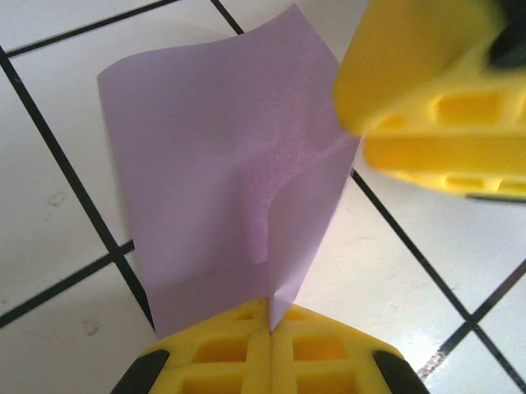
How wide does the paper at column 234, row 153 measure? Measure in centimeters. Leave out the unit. 10.0
